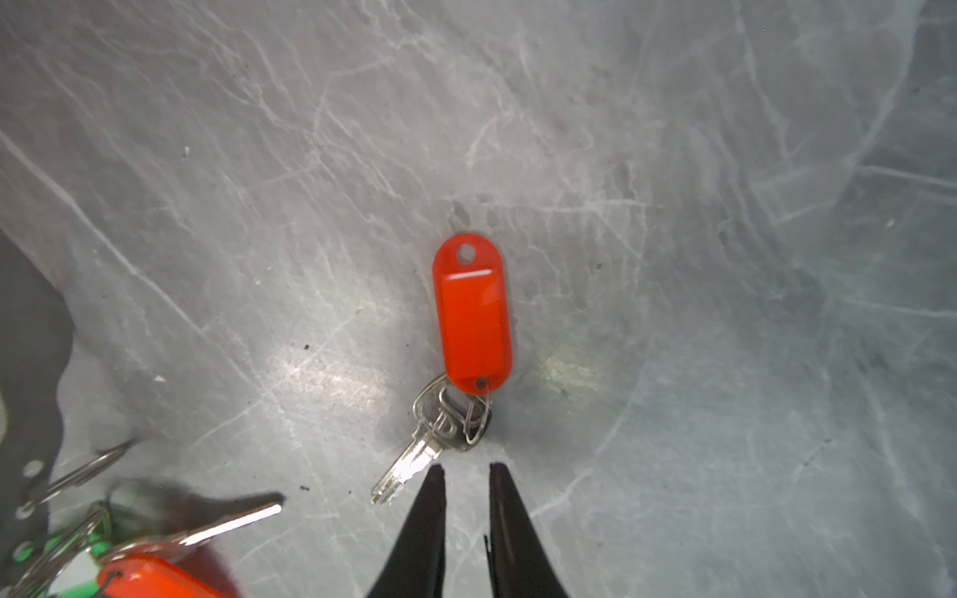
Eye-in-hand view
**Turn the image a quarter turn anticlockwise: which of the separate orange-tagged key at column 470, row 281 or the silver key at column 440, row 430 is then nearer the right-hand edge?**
The silver key.

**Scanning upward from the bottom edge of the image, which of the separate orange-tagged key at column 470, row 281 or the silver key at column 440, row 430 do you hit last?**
The separate orange-tagged key.

